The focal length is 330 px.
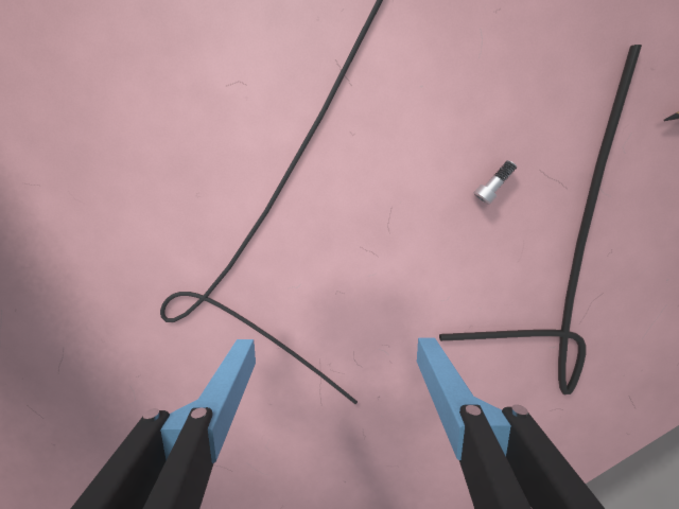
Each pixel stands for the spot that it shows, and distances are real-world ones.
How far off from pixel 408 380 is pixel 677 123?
23.8cm

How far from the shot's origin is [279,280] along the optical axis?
0.226 metres

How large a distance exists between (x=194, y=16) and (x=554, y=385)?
346 mm

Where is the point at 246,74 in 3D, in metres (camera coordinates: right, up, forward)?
(-0.052, 0.101, 0.187)

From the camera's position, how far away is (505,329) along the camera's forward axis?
0.243 meters

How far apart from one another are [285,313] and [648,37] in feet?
0.891

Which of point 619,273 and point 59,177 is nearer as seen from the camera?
point 59,177

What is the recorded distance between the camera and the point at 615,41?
187 mm

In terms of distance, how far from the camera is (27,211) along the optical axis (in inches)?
8.17

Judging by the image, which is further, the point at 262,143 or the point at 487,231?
the point at 487,231

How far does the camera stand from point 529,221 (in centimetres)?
21.8

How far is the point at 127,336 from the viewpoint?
9.30 inches

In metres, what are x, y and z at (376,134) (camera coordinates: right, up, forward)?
(0.022, 0.072, 0.199)

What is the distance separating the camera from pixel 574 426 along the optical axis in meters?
0.273

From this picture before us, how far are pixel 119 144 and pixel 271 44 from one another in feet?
0.350

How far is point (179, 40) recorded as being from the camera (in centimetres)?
18.1

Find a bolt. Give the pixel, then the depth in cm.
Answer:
[494,182], 20.0 cm
